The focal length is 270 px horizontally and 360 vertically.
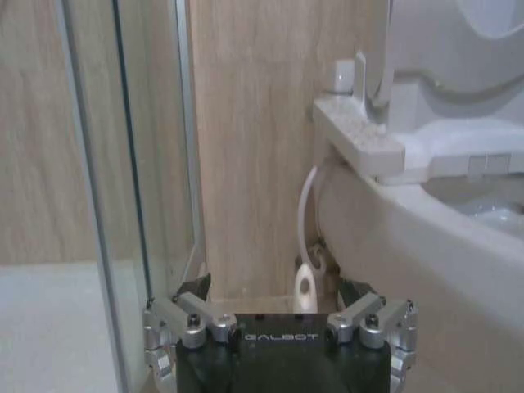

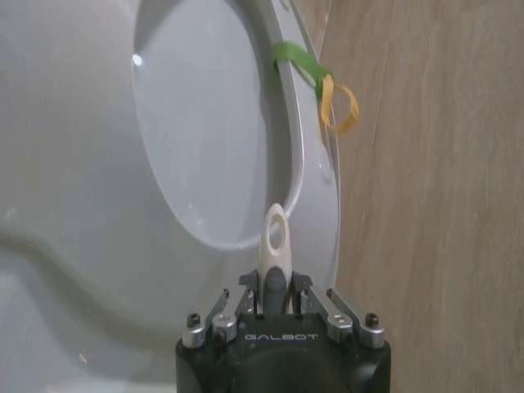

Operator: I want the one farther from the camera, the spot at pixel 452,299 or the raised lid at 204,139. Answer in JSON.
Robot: {"answer": "spot at pixel 452,299"}
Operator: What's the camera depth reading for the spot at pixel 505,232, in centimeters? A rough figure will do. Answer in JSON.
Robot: {"answer_cm": 50}
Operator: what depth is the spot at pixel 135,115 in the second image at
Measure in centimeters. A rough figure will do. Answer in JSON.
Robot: {"answer_cm": 19}
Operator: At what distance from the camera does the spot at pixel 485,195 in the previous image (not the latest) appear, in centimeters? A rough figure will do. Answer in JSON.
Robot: {"answer_cm": 52}
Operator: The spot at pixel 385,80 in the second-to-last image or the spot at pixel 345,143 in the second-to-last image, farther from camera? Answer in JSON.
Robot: {"answer": "spot at pixel 385,80 in the second-to-last image"}
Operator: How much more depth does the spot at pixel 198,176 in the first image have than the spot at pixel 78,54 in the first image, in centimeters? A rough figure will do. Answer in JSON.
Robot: {"answer_cm": 46}
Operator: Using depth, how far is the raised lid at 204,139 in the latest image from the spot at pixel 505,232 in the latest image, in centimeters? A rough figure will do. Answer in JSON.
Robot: {"answer_cm": 57}
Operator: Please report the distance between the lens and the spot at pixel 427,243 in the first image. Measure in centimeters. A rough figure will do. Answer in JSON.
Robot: {"answer_cm": 36}
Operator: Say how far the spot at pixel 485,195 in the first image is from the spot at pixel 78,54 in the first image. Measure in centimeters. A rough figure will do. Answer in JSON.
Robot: {"answer_cm": 71}
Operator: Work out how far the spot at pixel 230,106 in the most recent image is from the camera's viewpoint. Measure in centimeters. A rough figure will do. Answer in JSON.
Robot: {"answer_cm": 36}
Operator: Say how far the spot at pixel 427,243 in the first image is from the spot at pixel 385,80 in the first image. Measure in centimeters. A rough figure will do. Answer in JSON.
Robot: {"answer_cm": 23}
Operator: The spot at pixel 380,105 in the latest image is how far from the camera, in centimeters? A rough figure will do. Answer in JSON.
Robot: {"answer_cm": 78}
